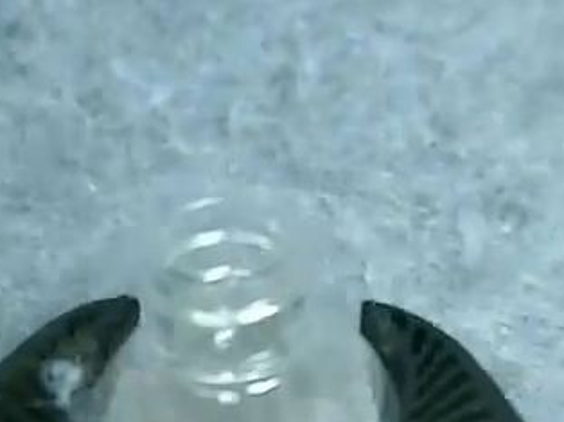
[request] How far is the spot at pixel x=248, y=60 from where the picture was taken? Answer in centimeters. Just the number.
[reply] 11.8
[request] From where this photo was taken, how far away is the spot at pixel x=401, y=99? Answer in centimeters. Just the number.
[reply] 12.1
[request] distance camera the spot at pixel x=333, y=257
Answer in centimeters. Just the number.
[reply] 13.5
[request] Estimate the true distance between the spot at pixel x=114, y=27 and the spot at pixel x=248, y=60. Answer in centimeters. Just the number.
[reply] 2.0
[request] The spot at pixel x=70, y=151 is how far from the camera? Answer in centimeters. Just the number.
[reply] 12.6
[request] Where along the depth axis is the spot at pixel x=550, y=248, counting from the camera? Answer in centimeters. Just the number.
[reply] 13.4
